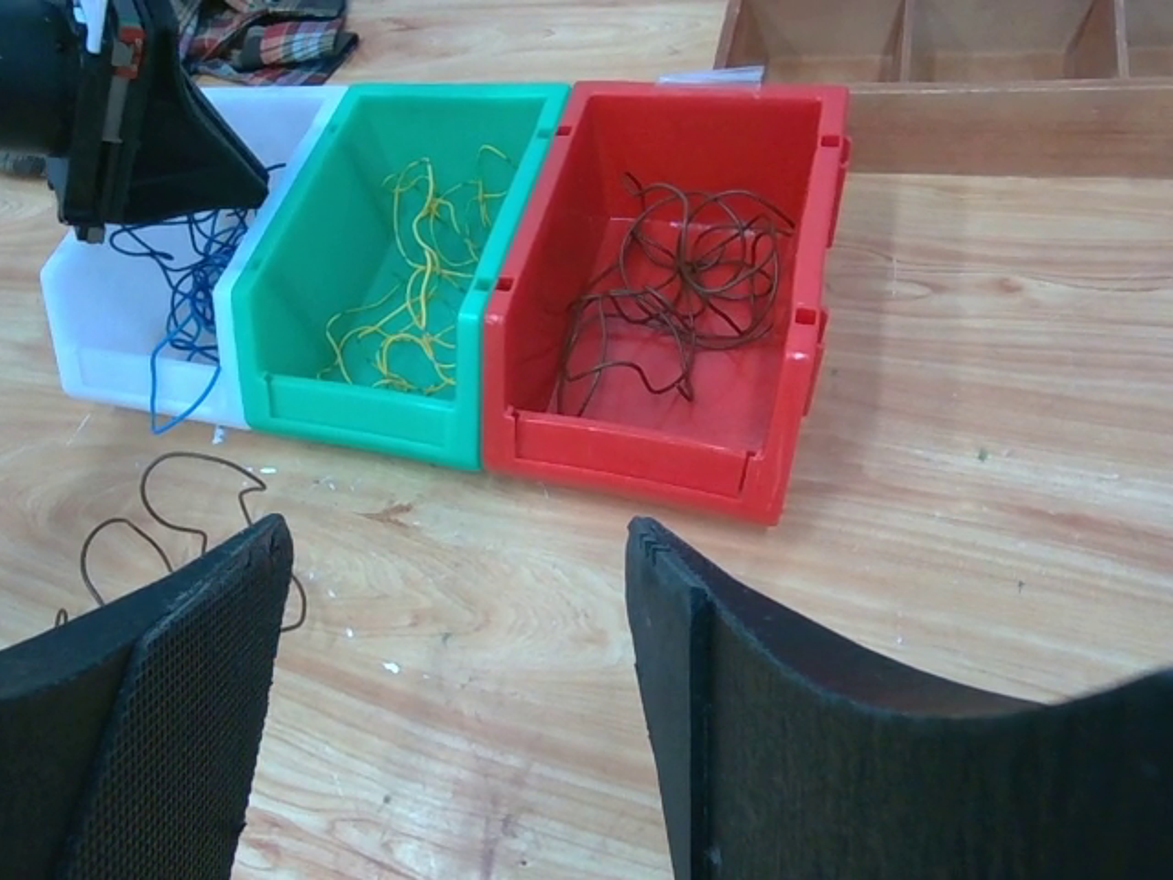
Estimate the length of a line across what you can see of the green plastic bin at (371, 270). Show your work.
True size ~ 18.2 cm
Edge pixels: (334, 442), (420, 85)
Apparent size = sqrt((420 - 334)**2 + (442 - 85)**2) = 367 px
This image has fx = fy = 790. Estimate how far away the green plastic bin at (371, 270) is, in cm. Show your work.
Distance from the camera = focal length * true size / apparent size = 790 * 18.2 / 367 = 39.2 cm
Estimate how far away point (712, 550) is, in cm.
32.0
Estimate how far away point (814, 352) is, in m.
0.266
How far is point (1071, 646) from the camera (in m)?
0.271
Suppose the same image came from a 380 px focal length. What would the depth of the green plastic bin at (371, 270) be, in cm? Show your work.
Distance from the camera = focal length * true size / apparent size = 380 * 18.2 / 367 = 18.8 cm
